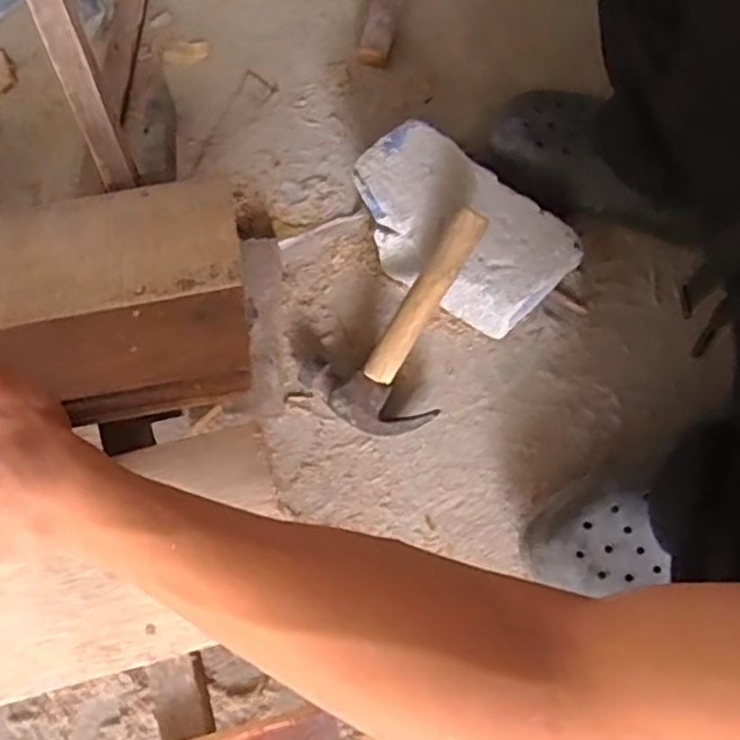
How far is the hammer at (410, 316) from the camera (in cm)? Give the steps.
Edge pixels: (486, 217), (314, 390)
Physical span across the view ≈ 22.1 cm
Span in the image = √((486 - 314)² + (390 - 217)²) = 244 px
Focal length ≈ 690 px
Depth = focal length · physical span / span in the image = 690 · 22.1 / 244 = 62.5 cm
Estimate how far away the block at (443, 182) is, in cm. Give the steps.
Edge pixels: (355, 161), (543, 300)
Physical span across the view ≈ 22.5 cm
Span in the image = √((543 - 355)² + (300 - 161)²) = 234 px
Depth = focal length · physical span / span in the image = 690 · 22.5 / 234 = 66.3 cm
